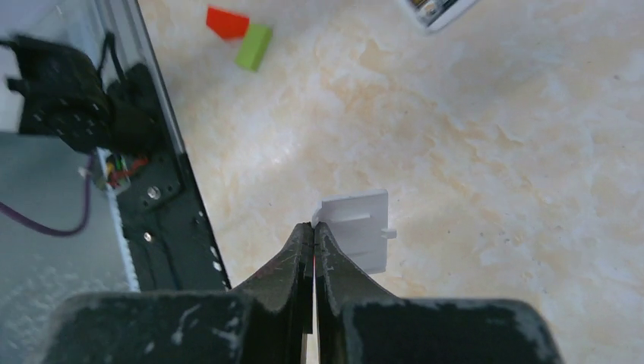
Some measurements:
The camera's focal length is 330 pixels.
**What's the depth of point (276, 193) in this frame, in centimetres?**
~34.9 cm

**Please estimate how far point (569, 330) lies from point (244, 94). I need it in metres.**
~0.377 m

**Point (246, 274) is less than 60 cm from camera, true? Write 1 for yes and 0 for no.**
1

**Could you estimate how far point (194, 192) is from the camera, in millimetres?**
~384 mm

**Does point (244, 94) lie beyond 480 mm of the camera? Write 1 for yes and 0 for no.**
0

